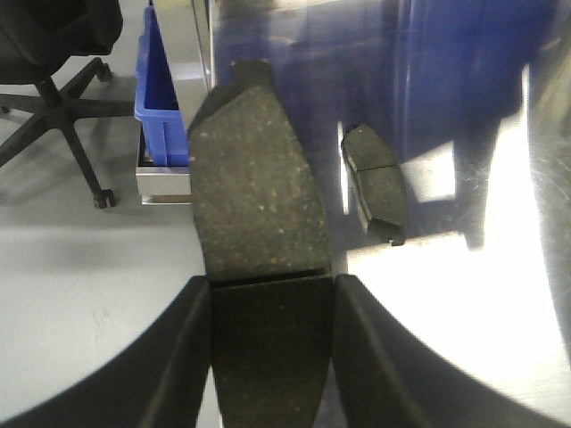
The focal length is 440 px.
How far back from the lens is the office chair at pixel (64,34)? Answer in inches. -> 36.5 in.
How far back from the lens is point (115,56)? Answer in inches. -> 62.6 in.
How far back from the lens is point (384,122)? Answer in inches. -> 15.0 in.
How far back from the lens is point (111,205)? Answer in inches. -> 50.1 in.
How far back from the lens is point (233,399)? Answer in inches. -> 5.2 in.
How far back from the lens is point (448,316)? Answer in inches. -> 12.0 in.
